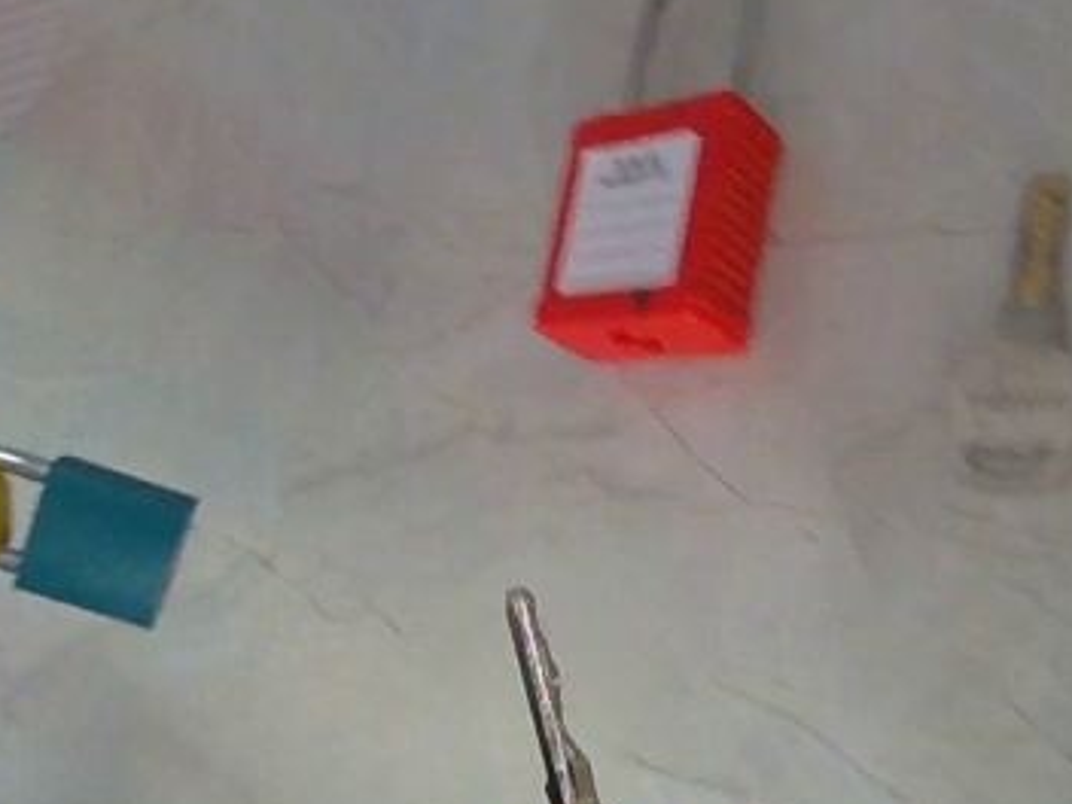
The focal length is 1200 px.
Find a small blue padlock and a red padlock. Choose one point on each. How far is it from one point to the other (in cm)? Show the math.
Small blue padlock: pixel (108, 531), depth ≈ 20.2 cm
Red padlock: pixel (665, 199), depth ≈ 21.9 cm
Gap across the image ≈ 11.3 cm
Depth gap = 21.9 − 20.2 = 1.7 cm
Total distance = √(gap across the image² + depth gap²) = √(11.3² + 1.7²) = 11.4 cm
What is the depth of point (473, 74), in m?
0.301
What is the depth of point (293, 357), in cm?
31.3
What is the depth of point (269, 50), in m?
0.371
